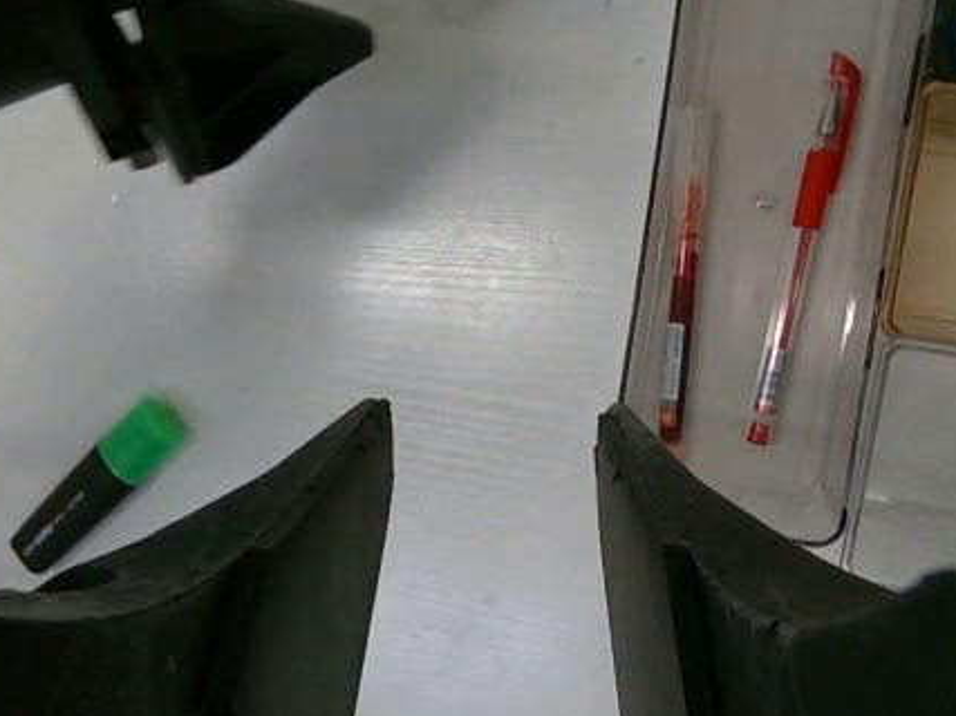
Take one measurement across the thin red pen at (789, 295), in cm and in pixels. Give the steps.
Real size: about 14.8 cm
Opposite edges: (751, 441), (851, 62)
Size in pixels = sqrt((851 - 751)^2 + (441 - 62)^2) = 392 px
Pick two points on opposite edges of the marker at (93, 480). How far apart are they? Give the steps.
Real size: about 2.5 cm
Opposite edges: (78, 465), (118, 505)
Size in pixels = sqrt((118 - 78)^2 + (505 - 465)^2) = 57 px
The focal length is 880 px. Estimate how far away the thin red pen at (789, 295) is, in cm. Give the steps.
Distance = focal length * real size / size in pixels = 880 * 14.8 / 392 = 33.2 cm
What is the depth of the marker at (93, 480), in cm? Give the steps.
Distance = focal length * real size / size in pixels = 880 * 2.5 / 57 = 38.6 cm
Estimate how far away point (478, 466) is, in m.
0.369
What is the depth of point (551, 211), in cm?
36.0
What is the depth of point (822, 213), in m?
0.329
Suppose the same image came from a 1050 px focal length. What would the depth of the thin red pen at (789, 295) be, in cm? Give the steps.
Distance = focal length * real size / size in pixels = 1050 * 14.8 / 392 = 39.6 cm
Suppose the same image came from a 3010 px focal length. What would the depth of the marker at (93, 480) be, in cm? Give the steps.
Distance = focal length * real size / size in pixels = 3010 * 2.5 / 57 = 132.0 cm
